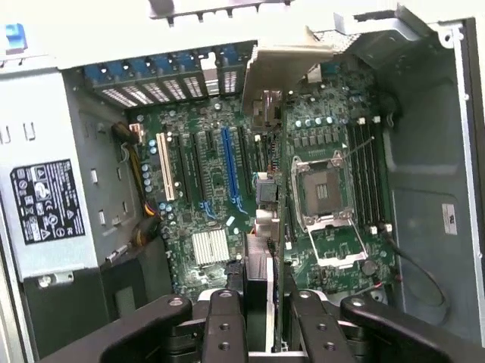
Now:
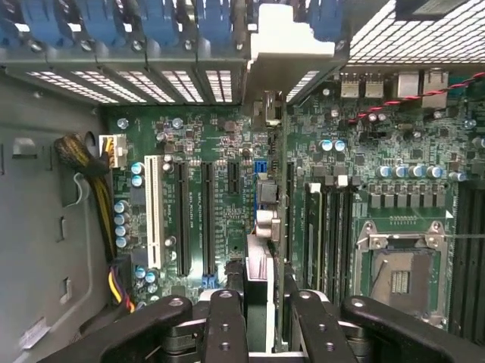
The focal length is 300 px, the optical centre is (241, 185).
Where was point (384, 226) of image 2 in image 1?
[306, 158]
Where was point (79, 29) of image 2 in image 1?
[127, 68]
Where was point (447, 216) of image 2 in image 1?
[343, 146]
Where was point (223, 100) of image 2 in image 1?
[197, 96]
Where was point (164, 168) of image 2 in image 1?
[168, 140]
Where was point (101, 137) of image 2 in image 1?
[130, 125]
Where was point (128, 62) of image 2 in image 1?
[149, 79]
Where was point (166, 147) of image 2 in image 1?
[167, 128]
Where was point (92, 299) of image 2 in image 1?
[137, 221]
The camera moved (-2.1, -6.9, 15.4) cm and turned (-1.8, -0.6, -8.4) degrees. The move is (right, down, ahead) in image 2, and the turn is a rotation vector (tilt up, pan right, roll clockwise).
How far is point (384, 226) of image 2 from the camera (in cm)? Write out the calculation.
Match in image 1: (306, 158)
Lens distortion: small
Without the rotation = (306, 158) rotated by (1.8, 0.6, 8.4) degrees = (313, 159)
Shift in x = 313 - 384 = -71 px
Pixels from centre = 313 - 241 = 72 px
Depth = (focal length · move right - pixels from centre · move ahead) / shift = (300 · (-2.1) - 72 · 15.4) / (-71) = (-630 - 1108.8) / (-71) = -1738.8 / (-71) = 24.5 cm
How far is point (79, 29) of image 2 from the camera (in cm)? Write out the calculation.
Match in image 1: (127, 68)
Lens distortion: small
Without the rotation = (127, 68) rotated by (1.8, 0.6, 8.4) degrees = (148, 42)
Shift in x = 148 - 79 = 69 px
Pixels from centre = 148 - 241 = -93 px
Depth = (focal length · move right - pixels from centre · move ahead) / shift = (300 · (-2.1) - (-93) · 15.4) / 69 = (-630 - (-1432.2)) / 69 = 802.2 / 69 = 11.6 cm
